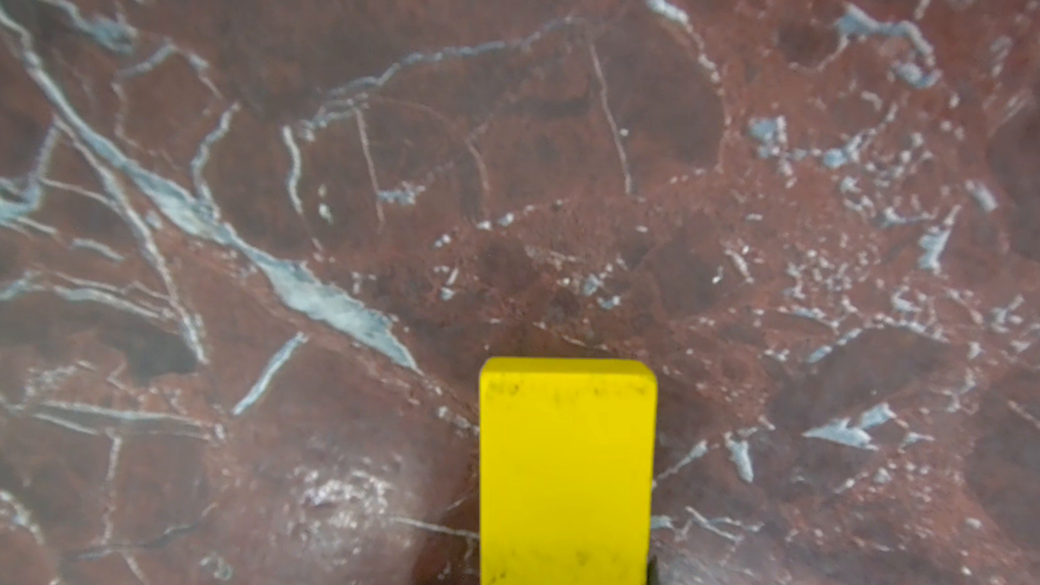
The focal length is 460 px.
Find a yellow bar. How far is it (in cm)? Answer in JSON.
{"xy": [569, 415], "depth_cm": 7.5}
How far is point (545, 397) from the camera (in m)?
0.07
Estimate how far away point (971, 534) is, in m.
0.09
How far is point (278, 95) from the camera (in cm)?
8.5
